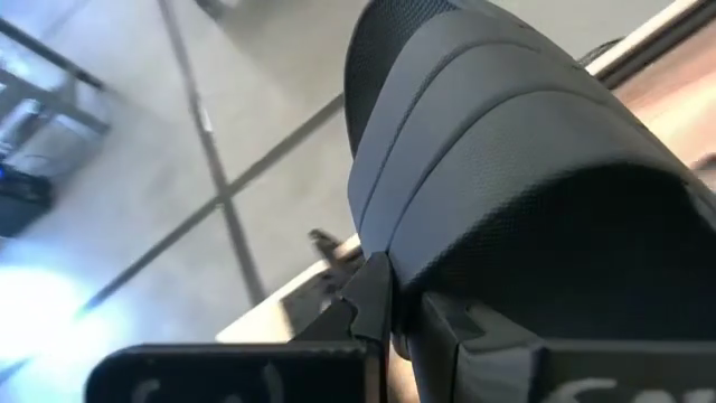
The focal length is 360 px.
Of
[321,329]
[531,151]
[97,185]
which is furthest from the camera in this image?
[97,185]

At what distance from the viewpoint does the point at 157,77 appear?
8.724 feet

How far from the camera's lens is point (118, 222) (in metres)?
2.253

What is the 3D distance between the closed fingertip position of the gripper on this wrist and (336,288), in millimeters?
304

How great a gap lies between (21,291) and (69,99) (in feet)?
4.695

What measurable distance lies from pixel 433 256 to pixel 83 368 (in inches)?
100.17

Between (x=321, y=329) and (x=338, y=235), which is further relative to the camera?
(x=338, y=235)

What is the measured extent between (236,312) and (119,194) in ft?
4.590

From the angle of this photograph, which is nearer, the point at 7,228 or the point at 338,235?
the point at 338,235

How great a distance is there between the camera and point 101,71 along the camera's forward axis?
3.075 meters

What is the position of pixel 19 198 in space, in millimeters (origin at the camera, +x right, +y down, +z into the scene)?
(-2438, -47, 2557)

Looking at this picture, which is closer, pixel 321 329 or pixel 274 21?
pixel 321 329

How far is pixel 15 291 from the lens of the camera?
2.519 metres

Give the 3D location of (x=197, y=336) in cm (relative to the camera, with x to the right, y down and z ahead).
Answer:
(-75.0, 60.0, 164.8)

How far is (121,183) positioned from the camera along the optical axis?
2.395 m

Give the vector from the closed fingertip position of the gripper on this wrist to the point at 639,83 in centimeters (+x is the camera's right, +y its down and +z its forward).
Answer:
(26.8, -14.1, 24.8)

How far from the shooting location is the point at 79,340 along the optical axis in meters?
2.028

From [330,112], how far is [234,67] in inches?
36.37

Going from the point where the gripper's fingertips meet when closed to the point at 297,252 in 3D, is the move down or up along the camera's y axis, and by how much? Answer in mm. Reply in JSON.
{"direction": "down", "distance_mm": 183}

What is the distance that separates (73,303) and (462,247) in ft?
9.225

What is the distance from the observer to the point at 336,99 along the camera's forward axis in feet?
5.806

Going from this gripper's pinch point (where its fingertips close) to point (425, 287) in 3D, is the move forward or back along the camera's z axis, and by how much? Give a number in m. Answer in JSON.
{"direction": "back", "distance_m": 0.028}

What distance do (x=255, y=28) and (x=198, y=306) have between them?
1717 millimetres

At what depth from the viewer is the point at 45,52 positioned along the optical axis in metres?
2.642

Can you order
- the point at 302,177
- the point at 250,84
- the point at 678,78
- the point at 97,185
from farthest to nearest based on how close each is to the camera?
1. the point at 97,185
2. the point at 250,84
3. the point at 302,177
4. the point at 678,78

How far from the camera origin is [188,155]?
2.161m

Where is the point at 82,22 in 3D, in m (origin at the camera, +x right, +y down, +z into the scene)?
(-2.731, -1.784, 3.506)
